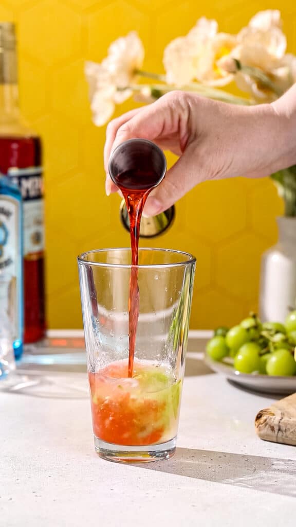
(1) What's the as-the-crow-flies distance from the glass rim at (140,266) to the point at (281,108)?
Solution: 26.4 cm
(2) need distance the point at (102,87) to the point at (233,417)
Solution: 42.2 cm
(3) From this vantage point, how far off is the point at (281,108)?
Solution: 100.5 cm
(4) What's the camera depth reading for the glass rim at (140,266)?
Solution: 82.0 cm
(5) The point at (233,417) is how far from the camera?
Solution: 94.4 cm
